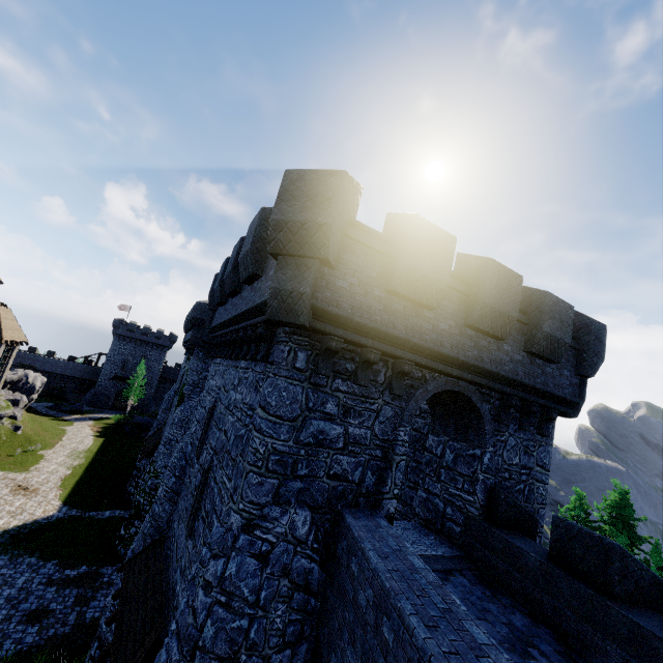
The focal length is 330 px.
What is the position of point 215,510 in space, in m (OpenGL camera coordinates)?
(-2.67, -4.13, -7.66)

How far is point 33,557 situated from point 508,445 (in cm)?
2546

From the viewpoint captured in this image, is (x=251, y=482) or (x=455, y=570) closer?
(x=251, y=482)

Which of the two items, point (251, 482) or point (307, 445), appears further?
point (307, 445)

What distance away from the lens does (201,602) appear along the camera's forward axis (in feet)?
19.1

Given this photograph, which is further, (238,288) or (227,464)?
(238,288)

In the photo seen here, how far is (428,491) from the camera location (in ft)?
34.4

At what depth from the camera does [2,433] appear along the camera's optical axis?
32.4 meters

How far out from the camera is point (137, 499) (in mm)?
21938

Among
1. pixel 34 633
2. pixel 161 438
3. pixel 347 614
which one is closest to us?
pixel 347 614

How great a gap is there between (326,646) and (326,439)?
11.5ft

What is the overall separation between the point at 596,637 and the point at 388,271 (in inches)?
295

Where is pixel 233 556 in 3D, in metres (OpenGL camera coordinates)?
(-1.77, -4.08, -6.01)

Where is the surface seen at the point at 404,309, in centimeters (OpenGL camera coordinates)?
(169, 52, -768)

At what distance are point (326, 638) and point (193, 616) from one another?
2.42 metres

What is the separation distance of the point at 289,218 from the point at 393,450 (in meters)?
5.67

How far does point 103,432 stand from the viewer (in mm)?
46531

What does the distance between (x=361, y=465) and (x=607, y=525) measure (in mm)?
42765

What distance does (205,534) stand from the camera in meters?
7.82

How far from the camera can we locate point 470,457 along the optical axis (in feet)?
31.3

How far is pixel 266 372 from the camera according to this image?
24.2 ft

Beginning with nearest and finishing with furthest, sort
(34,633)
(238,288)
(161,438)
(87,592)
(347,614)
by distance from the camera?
(347,614)
(238,288)
(34,633)
(87,592)
(161,438)

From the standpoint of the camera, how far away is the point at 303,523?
652cm
